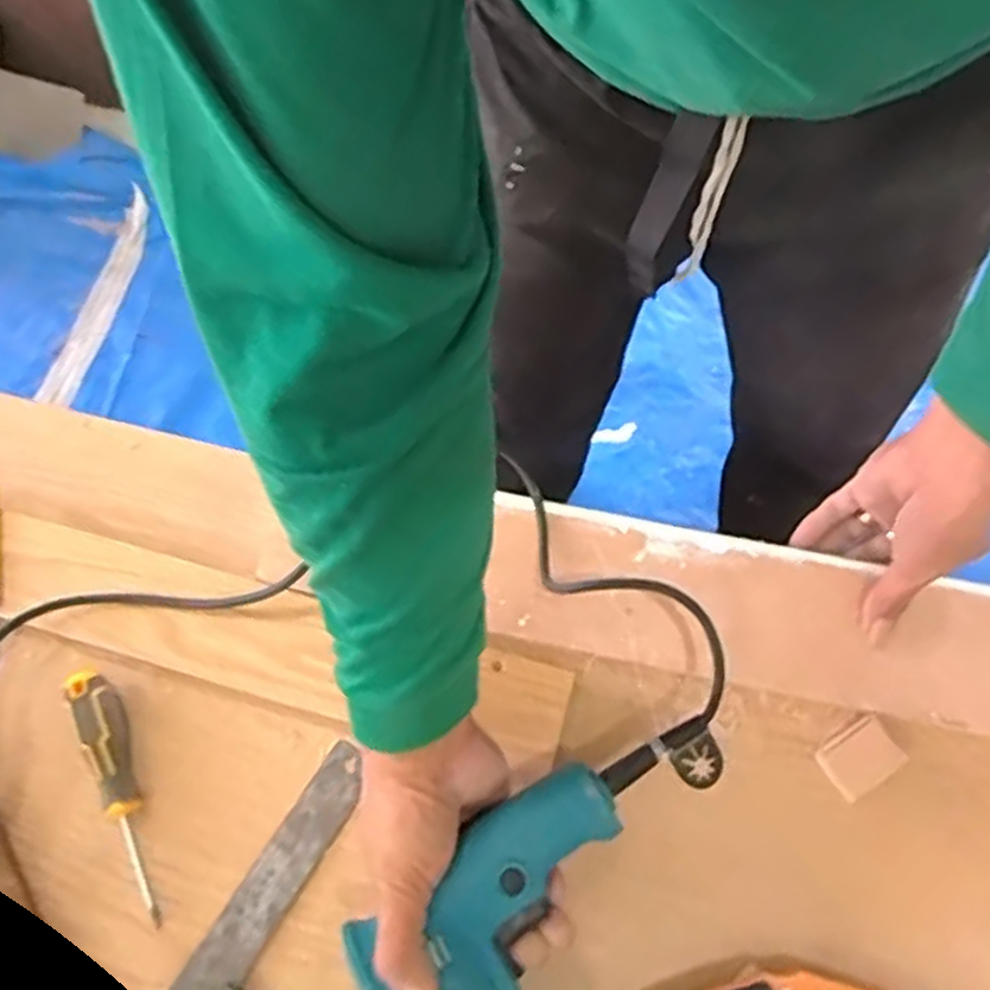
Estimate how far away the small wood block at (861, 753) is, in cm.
54.3
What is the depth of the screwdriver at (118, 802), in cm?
52.6
